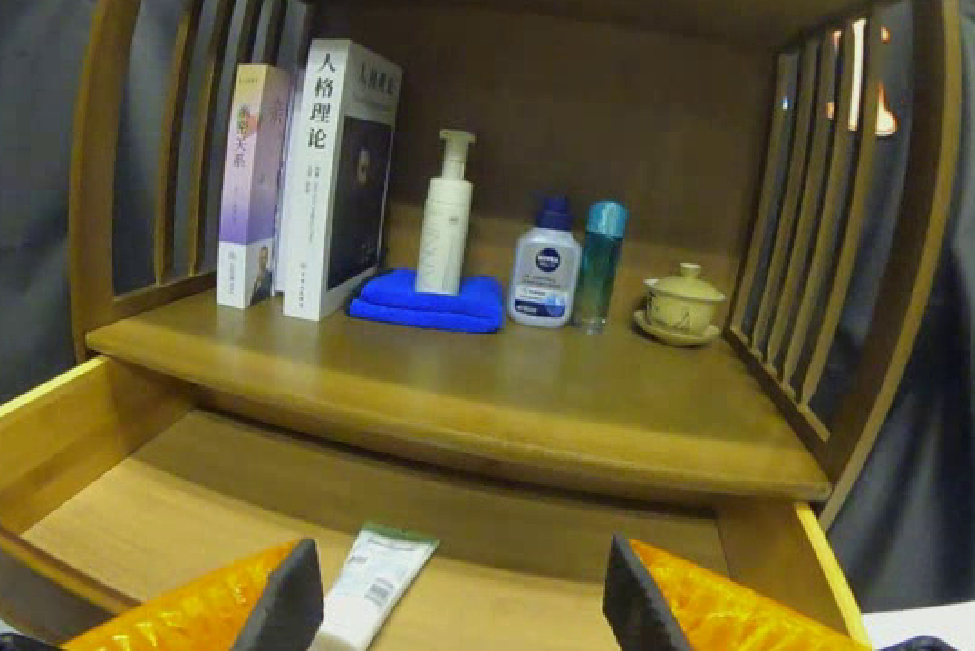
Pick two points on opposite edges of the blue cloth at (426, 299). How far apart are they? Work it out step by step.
Real span ≈ 12.7 cm
Opposite edges: (359, 292), (503, 308)
Span in the image = √((503 − 359)² + (308 − 292)²) = 145 px
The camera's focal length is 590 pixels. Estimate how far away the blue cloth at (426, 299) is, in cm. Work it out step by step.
Distance from the camera = focal length × real span / span in the image = 590 × 12.7 / 145 = 51.7 cm
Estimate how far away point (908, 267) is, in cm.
26.6
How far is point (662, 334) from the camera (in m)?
0.548
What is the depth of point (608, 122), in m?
0.597
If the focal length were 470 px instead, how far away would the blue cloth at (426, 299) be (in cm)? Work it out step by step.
Distance from the camera = focal length × real span / span in the image = 470 × 12.7 / 145 = 41.2 cm
